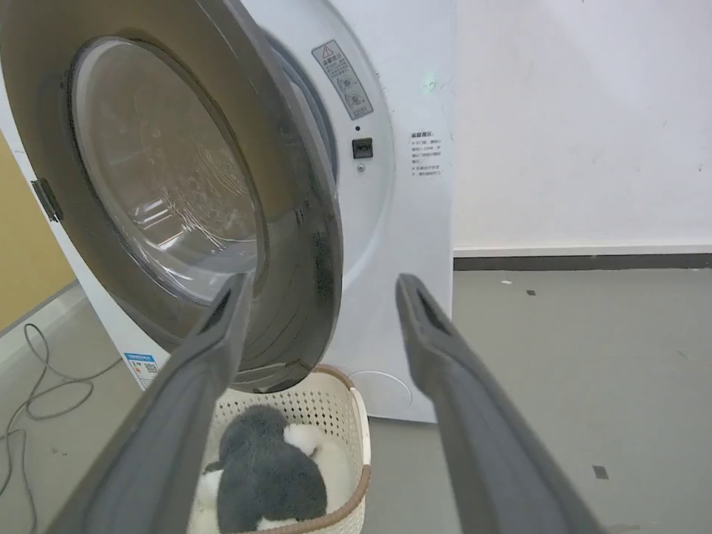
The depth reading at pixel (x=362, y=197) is 44 centimeters.
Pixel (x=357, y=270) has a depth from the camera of 48 centimeters.
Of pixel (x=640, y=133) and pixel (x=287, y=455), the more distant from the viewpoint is pixel (x=640, y=133).
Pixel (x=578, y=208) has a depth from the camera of 91 centimeters.
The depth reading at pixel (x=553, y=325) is 83 centimeters.
